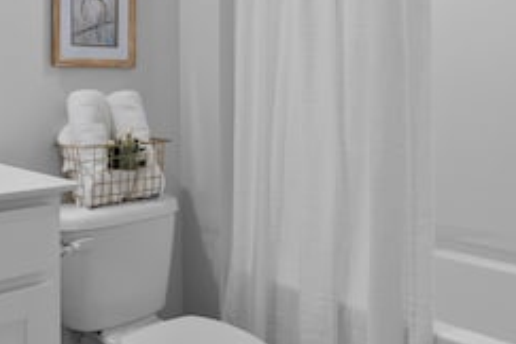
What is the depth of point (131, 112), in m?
2.061
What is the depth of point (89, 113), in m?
1.969
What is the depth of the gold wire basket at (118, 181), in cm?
189.2
